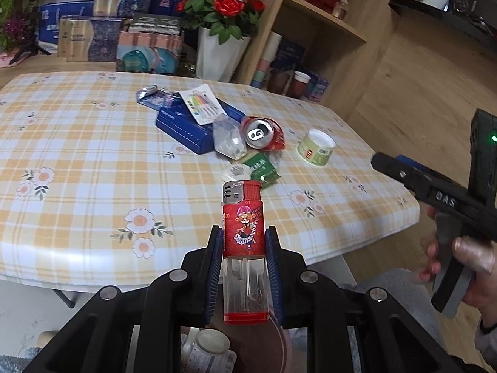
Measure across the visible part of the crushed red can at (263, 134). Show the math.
Actual span ~ 5.8 cm
Endpoints: (263, 118), (263, 150)
Span in pixels = 150 - 118 = 32 px
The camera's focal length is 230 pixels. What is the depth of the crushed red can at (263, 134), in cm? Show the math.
Depth = focal length * actual span / span in pixels = 230 * 5.8 / 32 = 41.7 cm
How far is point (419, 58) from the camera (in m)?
0.62
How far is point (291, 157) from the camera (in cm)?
49.8
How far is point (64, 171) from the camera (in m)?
0.27
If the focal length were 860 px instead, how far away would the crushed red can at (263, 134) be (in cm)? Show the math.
Depth = focal length * actual span / span in pixels = 860 * 5.8 / 32 = 155.9 cm
